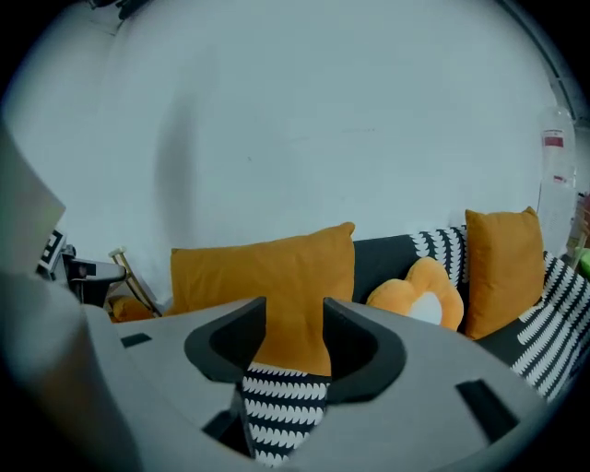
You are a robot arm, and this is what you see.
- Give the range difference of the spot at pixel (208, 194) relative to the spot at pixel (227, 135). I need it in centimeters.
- about 6.8 cm
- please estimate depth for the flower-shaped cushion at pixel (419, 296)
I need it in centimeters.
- about 24.6 cm
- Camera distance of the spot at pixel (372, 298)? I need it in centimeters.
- about 28.0 cm
